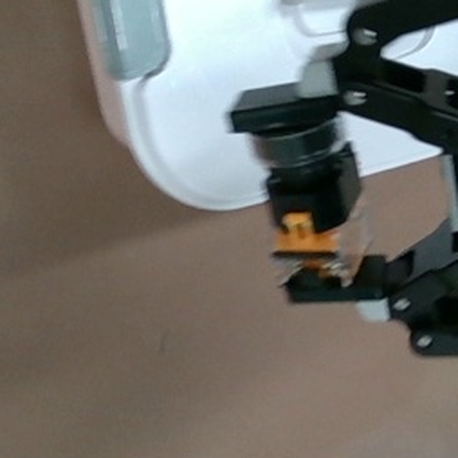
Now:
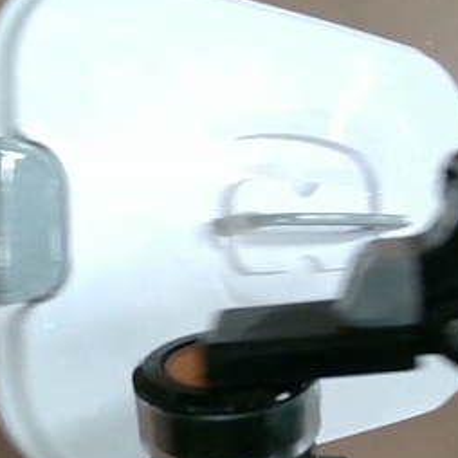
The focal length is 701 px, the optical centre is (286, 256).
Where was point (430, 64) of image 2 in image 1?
out of view
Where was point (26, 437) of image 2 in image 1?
[158, 173]
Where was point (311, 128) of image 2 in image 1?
out of view
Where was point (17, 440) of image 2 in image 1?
[153, 176]
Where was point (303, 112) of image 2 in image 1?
out of view
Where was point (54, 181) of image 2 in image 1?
out of view
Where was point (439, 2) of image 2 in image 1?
out of view
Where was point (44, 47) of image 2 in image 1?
out of view
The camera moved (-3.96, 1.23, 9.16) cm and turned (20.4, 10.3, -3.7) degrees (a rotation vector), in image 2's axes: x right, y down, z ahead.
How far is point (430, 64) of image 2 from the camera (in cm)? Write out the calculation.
In image 1: out of view, so can't triangulate
Estimated depth ≈ 44.9 cm
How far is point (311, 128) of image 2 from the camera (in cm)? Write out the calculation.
In image 1: out of view, so can't triangulate
Estimated depth ≈ 37.7 cm
